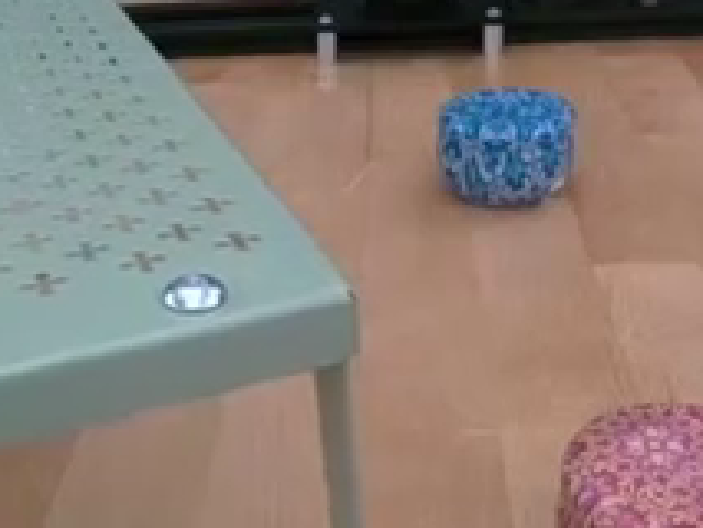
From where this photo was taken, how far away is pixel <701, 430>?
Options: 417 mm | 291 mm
291 mm
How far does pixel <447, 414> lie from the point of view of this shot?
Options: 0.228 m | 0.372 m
0.372 m
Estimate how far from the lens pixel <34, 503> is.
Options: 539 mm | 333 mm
333 mm
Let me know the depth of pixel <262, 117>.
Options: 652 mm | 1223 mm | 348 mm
652 mm
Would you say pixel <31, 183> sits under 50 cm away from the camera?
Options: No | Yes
Yes
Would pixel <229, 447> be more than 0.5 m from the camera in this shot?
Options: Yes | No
No
